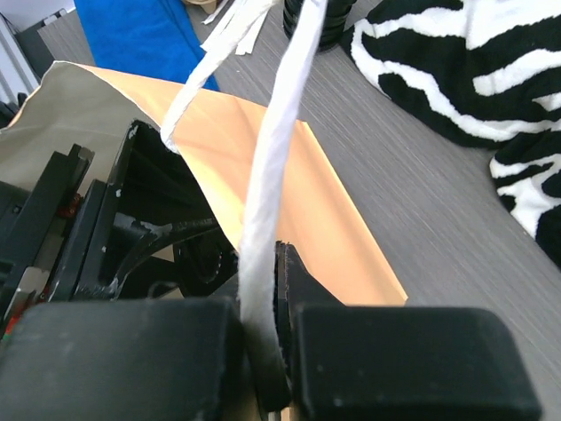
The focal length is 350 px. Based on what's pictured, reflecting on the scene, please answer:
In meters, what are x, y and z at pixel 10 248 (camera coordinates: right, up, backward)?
(-0.090, -0.013, -0.116)

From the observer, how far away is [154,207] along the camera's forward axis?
162mm

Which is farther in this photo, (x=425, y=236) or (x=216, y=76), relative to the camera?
(x=216, y=76)

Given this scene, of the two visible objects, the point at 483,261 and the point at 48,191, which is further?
the point at 483,261

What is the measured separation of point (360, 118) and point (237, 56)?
20.8 cm

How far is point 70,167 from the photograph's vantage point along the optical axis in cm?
15.4

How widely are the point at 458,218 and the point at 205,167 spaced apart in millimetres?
386

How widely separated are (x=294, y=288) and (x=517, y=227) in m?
0.438

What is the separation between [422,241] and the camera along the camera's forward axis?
0.427m

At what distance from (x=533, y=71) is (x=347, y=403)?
424mm

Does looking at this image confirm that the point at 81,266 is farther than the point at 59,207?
No

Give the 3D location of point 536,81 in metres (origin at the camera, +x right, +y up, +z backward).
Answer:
(0.257, 0.129, -0.342)

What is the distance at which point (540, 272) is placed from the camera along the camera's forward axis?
406 mm

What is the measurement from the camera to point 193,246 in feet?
0.776

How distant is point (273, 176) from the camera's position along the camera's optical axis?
0.074m

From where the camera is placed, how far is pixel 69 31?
0.555 metres

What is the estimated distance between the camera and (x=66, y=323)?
0.033 metres

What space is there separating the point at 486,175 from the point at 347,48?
25.8 centimetres

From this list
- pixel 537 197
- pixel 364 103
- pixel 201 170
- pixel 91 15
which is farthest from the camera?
pixel 91 15

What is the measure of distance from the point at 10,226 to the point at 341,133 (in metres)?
0.405

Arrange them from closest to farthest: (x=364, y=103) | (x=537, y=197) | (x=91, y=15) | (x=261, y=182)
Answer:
(x=261, y=182) → (x=537, y=197) → (x=364, y=103) → (x=91, y=15)

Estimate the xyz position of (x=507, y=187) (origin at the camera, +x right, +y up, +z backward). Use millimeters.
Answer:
(275, 27, -414)

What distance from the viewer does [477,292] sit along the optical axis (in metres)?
0.407
